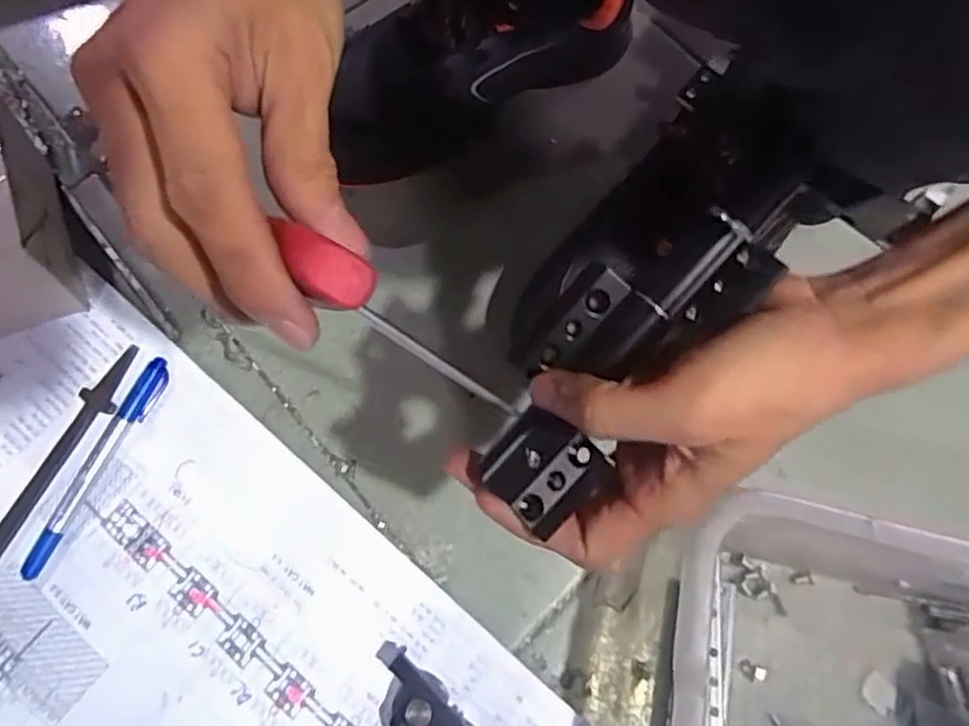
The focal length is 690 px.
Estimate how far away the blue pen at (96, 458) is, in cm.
39.6
